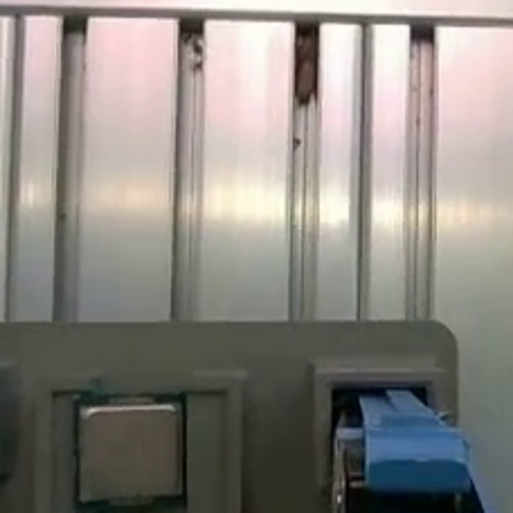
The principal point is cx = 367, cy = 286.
Operator: in camera coordinates (x right, y down, z forward), what is the position of the small square chip? use centimetres.
Robot: (-7.5, 5.3, 28.4)
